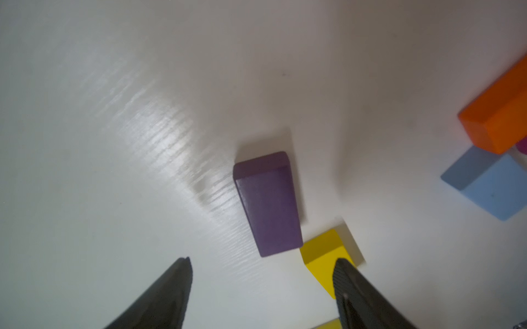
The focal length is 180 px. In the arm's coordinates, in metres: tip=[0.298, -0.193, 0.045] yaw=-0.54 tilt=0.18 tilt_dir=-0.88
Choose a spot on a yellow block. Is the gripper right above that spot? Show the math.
Yellow block: pixel (321, 251)
Going straight down, the gripper lands at: (258, 237)
Gap right in the picture ≈ 0.044 m
Gap up in the picture ≈ -0.023 m
Picture right, in the arm's axes = (cos(yaw), sin(yaw)) = (cos(-0.54), sin(-0.54)) = (0.858, -0.514)
Picture up, in the arm's axes = (-sin(yaw), cos(yaw)) = (0.514, 0.858)
Move = gap right · picture right + gap up · picture up = 0.044 · (0.858, -0.514) + (-0.023) · (0.514, 0.858) = (0.026, -0.042) m
Goal = tip + move = (0.298, -0.193) + (0.026, -0.042) = (0.324, -0.235) m
Length of the move = √(0.026² + (-0.042)²) = 0.049 m
Lined up (within 0.02 m)? 0.049 ≥ 0.02, so no
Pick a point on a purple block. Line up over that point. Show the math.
Purple block: pixel (262, 176)
Going straight down, the gripper lands at: (258, 237)
Gap right in the picture ≈ 0.003 m
Gap up in the picture ≈ 0.040 m
Picture right, in the arm's axes = (cos(yaw), sin(yaw)) = (cos(-0.54), sin(-0.54)) = (0.858, -0.514)
Picture up, in the arm's axes = (-sin(yaw), cos(yaw)) = (0.514, 0.858)
Move = gap right · picture right + gap up · picture up = 0.003 · (0.858, -0.514) + 0.040 · (0.514, 0.858) = (0.023, 0.033) m
Goal = tip + move = (0.298, -0.193) + (0.023, 0.033) = (0.321, -0.160) m
Length of the move = √(0.023² + 0.033²) = 0.040 m
Lined up already (within 0.02 m)? 0.040 ≥ 0.02, so no
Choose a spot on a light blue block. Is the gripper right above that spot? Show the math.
Light blue block: pixel (473, 174)
Going straight down, the gripper lands at: (258, 237)
Gap right in the picture ≈ 0.129 m
Gap up in the picture ≈ 0.031 m
Picture right, in the arm's axes = (cos(yaw), sin(yaw)) = (cos(-0.54), sin(-0.54)) = (0.858, -0.514)
Picture up, in the arm's axes = (-sin(yaw), cos(yaw)) = (0.514, 0.858)
Move = gap right · picture right + gap up · picture up = 0.129 · (0.858, -0.514) + 0.031 · (0.514, 0.858) = (0.127, -0.040) m
Goal = tip + move = (0.298, -0.193) + (0.127, -0.040) = (0.425, -0.233) m
Length of the move = √(0.127² + (-0.040)²) = 0.133 m
Lined up (within 0.02 m)? 0.133 ≥ 0.02, so no
